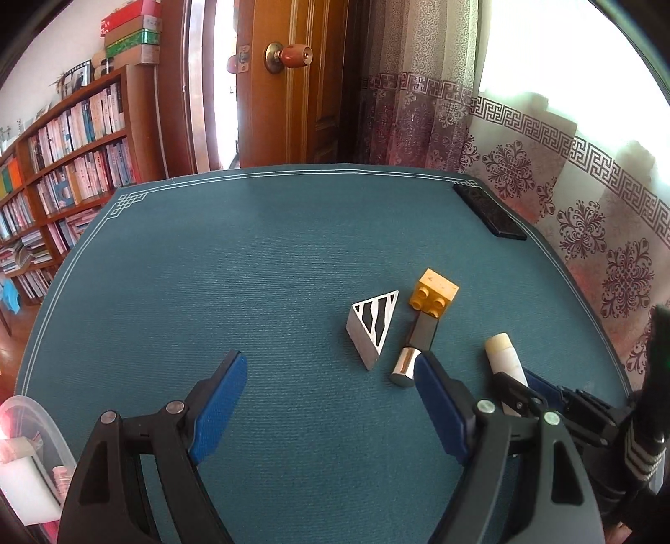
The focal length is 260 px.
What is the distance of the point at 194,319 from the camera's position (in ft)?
0.639

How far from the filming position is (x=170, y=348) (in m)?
0.172

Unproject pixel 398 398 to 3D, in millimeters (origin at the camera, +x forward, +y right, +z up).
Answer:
(162, 48, -78)

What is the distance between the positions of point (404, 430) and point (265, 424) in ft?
0.297

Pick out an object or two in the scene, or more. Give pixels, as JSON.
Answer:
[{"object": "lipstick", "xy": [413, 349]}, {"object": "clear container", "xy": [37, 423]}]

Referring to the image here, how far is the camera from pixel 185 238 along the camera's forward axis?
267 millimetres

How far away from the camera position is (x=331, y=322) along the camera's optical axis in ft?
0.670

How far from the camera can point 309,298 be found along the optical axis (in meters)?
0.219

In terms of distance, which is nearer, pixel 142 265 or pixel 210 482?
pixel 210 482

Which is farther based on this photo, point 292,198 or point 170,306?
point 292,198

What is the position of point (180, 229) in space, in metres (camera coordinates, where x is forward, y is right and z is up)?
(0.279, -0.188, 0.070)

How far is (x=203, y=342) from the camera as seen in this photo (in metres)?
0.181

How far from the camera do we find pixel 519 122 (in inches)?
13.97

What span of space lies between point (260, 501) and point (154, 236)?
0.310 meters

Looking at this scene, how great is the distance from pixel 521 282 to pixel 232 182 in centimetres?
44.2

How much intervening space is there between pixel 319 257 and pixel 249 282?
0.074 meters

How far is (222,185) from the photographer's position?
365mm

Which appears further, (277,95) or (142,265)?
(277,95)
